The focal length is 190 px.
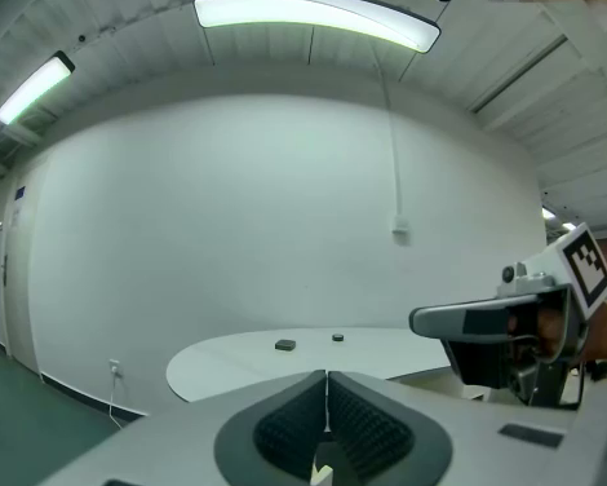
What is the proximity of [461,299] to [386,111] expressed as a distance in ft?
4.690

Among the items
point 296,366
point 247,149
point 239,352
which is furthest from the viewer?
point 247,149

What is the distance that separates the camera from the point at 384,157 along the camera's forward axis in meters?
1.162

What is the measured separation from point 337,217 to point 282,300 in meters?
0.546

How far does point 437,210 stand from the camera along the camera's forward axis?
1116 millimetres

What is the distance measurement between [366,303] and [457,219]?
0.893 metres

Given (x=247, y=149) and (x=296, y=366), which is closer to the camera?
(x=296, y=366)

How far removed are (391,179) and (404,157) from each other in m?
0.218

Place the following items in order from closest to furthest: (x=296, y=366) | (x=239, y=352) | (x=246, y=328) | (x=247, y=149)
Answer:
(x=296, y=366)
(x=239, y=352)
(x=246, y=328)
(x=247, y=149)

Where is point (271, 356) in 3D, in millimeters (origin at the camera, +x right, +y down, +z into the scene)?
(-118, 387, 601)

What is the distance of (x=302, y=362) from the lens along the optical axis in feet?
1.818

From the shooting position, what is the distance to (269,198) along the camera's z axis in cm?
108.7

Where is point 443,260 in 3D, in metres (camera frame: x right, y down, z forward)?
(0.897, 0.088, 1.059)

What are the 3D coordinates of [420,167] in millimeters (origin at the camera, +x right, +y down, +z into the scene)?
(772, -540, 1164)

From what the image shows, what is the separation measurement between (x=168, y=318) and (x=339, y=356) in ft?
3.221

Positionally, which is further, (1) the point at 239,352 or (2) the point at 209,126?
(2) the point at 209,126

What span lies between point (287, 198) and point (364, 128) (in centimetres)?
71.9

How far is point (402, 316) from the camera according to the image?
39.03 inches

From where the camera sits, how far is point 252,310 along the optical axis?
982 mm

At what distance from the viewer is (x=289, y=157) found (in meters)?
1.134

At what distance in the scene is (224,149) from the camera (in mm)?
1137

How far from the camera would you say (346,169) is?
1133mm

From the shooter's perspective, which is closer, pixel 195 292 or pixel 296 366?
pixel 296 366
